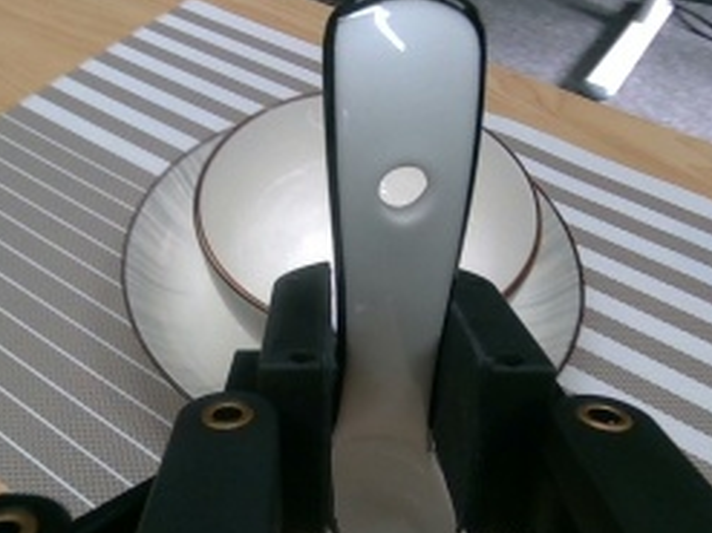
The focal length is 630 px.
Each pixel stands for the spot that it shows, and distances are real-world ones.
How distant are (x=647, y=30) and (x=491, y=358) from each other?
1738 mm

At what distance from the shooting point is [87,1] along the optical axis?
0.42 meters

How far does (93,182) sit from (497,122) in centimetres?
22.3

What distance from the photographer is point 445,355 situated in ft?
0.29

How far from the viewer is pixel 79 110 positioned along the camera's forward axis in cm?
34.6

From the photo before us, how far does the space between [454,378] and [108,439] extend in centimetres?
18.0

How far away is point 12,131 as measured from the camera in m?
0.33

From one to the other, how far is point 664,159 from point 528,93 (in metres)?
0.09

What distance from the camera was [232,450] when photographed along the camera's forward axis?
0.06 meters

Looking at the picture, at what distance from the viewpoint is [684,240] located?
314 mm

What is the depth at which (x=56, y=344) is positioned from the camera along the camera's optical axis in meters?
0.25

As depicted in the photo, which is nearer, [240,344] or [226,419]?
[226,419]

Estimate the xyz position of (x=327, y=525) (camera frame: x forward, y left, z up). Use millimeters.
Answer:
(80, 4, -34)

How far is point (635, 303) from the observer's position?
0.937 feet

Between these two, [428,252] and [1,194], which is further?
[1,194]

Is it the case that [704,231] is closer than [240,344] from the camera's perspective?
No

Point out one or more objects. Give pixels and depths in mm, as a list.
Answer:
- bowl [283, 205]: 227 mm

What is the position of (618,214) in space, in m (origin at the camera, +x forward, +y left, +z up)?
(0.323, -0.130, 0.026)
